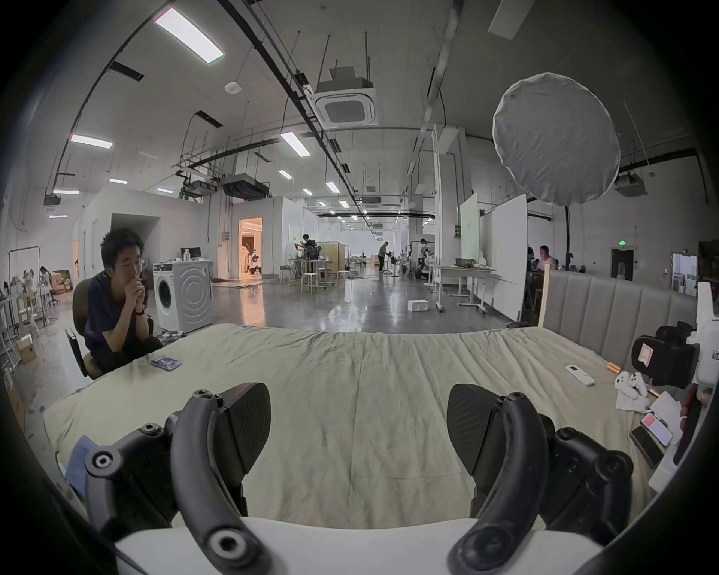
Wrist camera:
Q: From where this photo was taken, how far away is the surface at (351, 213)? I need it in m. Format: JSON
A: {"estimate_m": 7.41}
Q: Looking at this photo, is the surface at (494, 137) or the surface at (363, 251) farther from where the picture was taken? Format: JSON
A: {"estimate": "surface at (363, 251)"}
Q: Camera-to-surface at (250, 370) range? I need it in m. Format: JSON
A: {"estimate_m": 0.63}
Q: At what distance from the camera does the surface at (240, 237) appear? I need it in m. Format: JSON
A: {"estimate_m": 6.89}
Q: Give me the range from the camera to the surface at (188, 198). I need it in m. Format: JSON
A: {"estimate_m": 5.63}
Q: What's the depth to the surface at (201, 236)? I need it in m. Format: JSON
A: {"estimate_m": 6.15}
Q: Next, the distance between the surface at (494, 137) and the surface at (250, 370). I need it in m. Format: JSON
A: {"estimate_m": 1.69}
